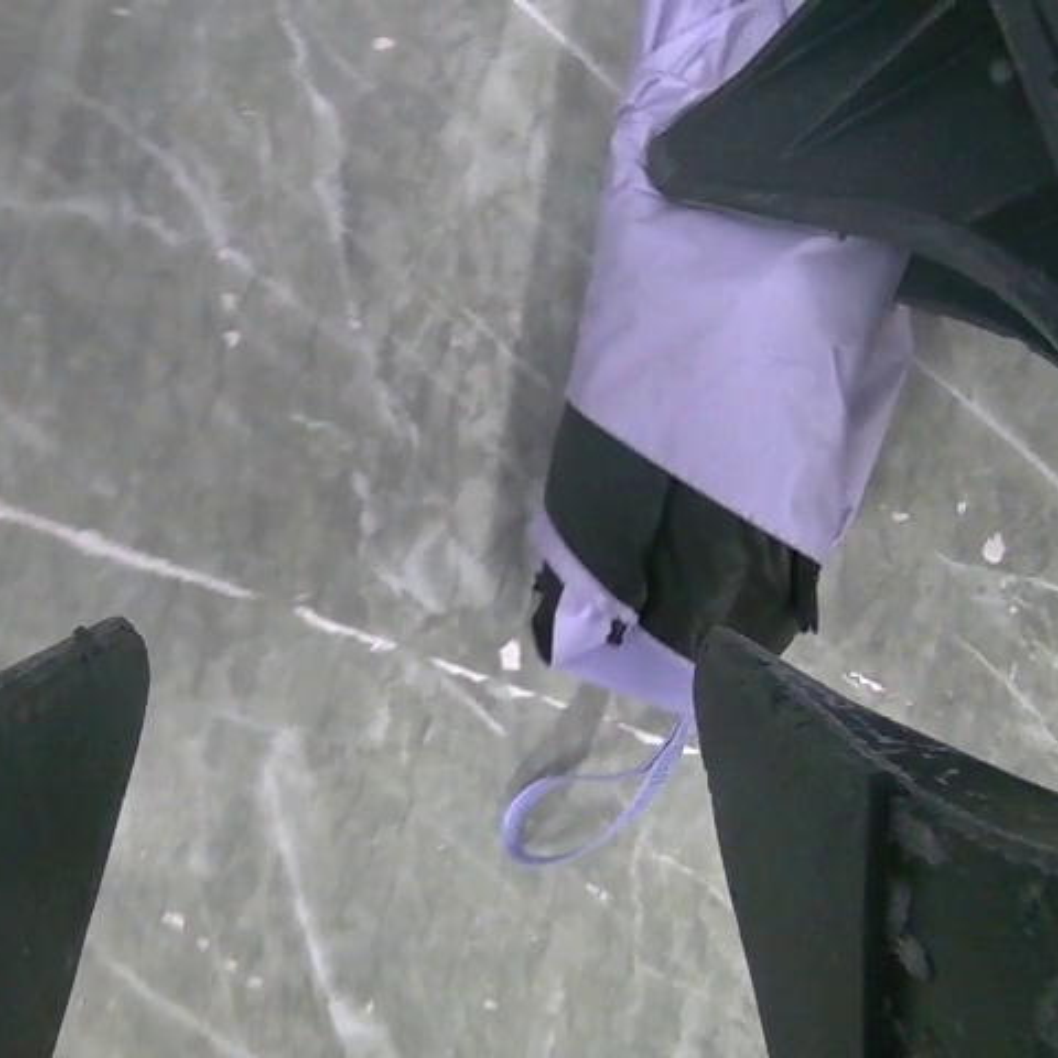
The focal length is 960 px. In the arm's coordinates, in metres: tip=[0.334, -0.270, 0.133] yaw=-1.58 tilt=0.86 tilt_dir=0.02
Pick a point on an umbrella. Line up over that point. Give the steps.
Umbrella: at (737, 378)
Going straight down, the gripper lands at: (452, 582)
Error right in the image ≈ 0.066 m
Error up in the image ≈ 0.051 m
Image right, in the arm's axes = (cos(yaw), sin(yaw)) = (cos(-1.58), sin(-1.58)) = (-0.009, -1.000)
Image up, in the arm's axes = (-sin(yaw), cos(yaw)) = (1.000, -0.009)
Move = error right · image right + error up · image up = 0.066 · (-0.009, -1.000) + 0.051 · (1.000, -0.009) = (0.050, -0.066) m
Goal = tip + move = (0.334, -0.270) + (0.050, -0.066) = (0.384, -0.336) m
Length of the move = √(0.050² + (-0.066)²) = 0.083 m
Lined up before moving (within 0.02 m)? 0.083 ≥ 0.02, so no
